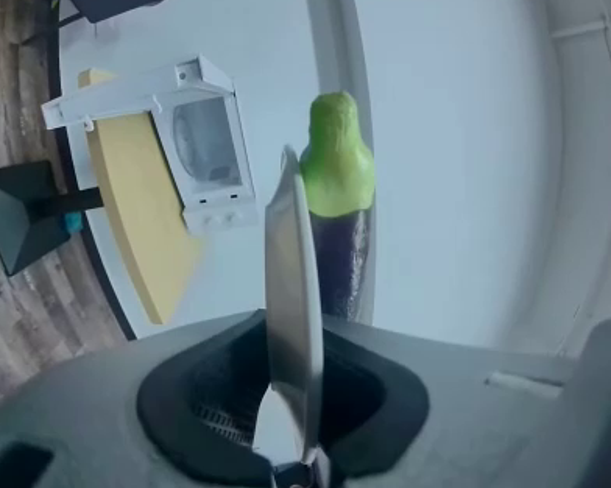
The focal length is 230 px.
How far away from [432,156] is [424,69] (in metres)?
0.39

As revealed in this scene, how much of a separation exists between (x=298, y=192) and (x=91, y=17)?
1138 mm

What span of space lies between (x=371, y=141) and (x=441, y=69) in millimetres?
505

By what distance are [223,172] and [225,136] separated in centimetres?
14.6

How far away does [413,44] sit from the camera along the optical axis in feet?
2.44

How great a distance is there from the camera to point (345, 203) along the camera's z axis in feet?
0.33

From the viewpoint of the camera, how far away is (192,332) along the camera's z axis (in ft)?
0.28

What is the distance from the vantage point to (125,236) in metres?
0.40

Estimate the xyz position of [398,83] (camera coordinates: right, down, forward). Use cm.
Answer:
(40.2, -63.8, 80.2)

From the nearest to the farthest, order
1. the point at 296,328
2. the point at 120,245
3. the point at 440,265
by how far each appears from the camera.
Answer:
the point at 296,328
the point at 120,245
the point at 440,265

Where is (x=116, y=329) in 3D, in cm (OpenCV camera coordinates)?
(-109.3, 56.2, 113.8)

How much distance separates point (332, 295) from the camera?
0.380 feet

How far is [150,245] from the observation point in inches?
19.40

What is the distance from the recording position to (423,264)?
1232 millimetres

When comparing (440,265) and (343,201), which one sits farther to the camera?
(440,265)

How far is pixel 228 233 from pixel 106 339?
966 millimetres

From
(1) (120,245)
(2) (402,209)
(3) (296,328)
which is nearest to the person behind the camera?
(3) (296,328)

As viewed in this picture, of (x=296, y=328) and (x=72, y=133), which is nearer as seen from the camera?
(x=296, y=328)

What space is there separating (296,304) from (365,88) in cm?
98.9

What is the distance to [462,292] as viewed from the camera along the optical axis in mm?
1432

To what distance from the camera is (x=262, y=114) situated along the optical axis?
88.7cm

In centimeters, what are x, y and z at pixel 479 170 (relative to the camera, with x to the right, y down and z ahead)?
(93.2, -34.8, 107.8)

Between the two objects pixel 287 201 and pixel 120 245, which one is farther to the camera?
pixel 120 245
